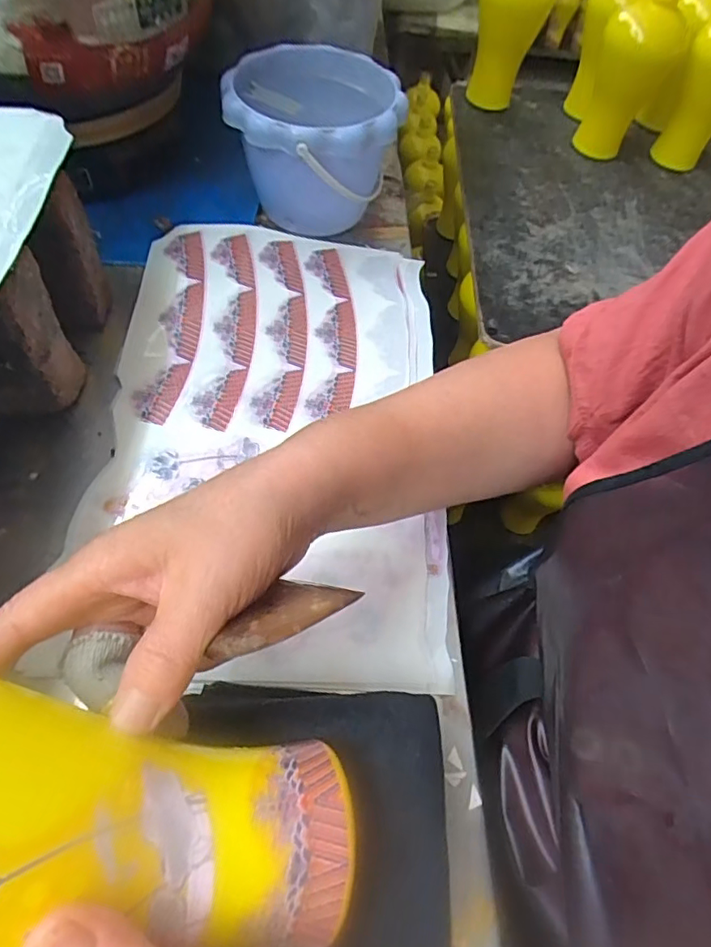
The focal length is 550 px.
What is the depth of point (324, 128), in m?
0.463
